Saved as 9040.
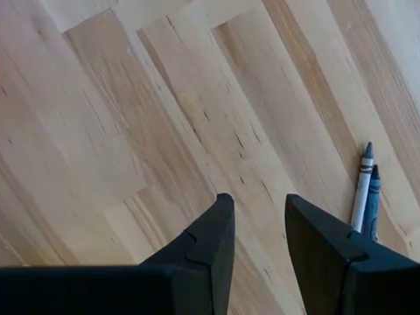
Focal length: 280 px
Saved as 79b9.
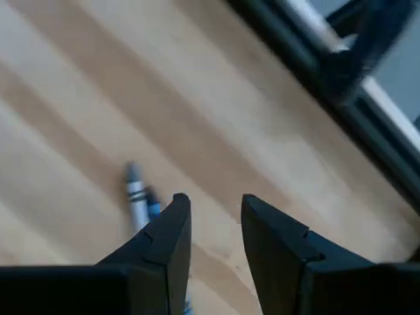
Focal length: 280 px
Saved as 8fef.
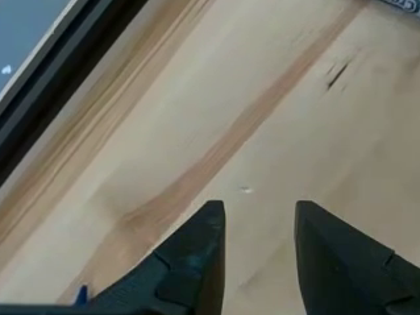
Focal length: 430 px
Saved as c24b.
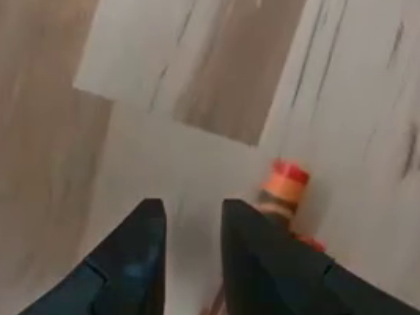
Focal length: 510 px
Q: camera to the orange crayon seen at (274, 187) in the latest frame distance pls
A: It's about 12.0 centimeters away.
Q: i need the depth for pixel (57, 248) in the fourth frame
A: Estimated at 11.3 centimeters.
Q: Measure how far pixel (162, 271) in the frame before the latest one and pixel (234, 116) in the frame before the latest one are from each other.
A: approx 13.9 centimeters
